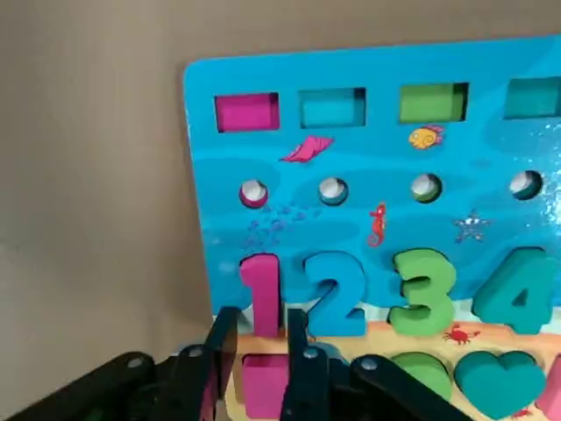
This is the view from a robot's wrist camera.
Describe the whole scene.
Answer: A colourful toy puzzle board with a sea theme lies on a plain brownish surface, with a black gripper reaching in from the bottom. The board has raised number pieces 1 to 4, a row of empty rectangular slots, a row of round holes and some shape pieces along the lower part. Small sea creatures such as a seahorse, a fish and a crab are printed on it.
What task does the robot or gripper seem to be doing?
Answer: Placing or removing puzzle pieces.
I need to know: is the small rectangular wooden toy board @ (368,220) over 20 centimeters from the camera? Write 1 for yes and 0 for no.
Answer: 0
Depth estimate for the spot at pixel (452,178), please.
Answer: 13 centimeters
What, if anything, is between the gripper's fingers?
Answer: A pink square block is between the gripper's fingers.
